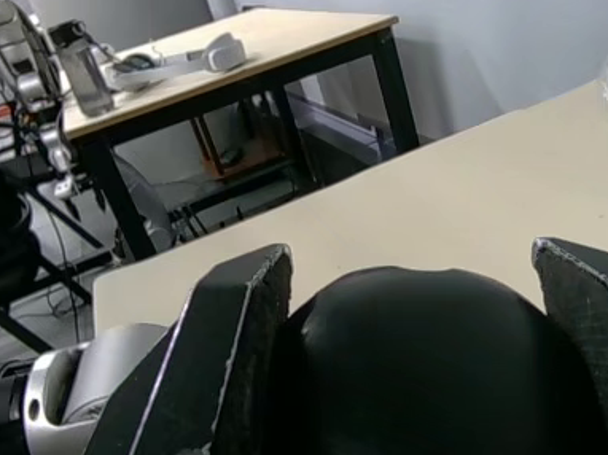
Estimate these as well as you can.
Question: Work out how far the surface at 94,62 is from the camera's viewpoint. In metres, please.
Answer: ~1.22 metres.

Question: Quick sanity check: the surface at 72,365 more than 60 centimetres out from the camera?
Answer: Nope.

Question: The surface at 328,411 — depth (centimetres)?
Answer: ~7 centimetres.

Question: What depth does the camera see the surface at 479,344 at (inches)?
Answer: ~3 inches.

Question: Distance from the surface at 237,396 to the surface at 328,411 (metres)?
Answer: ~0.01 metres.

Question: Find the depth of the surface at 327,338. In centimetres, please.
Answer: ~8 centimetres.

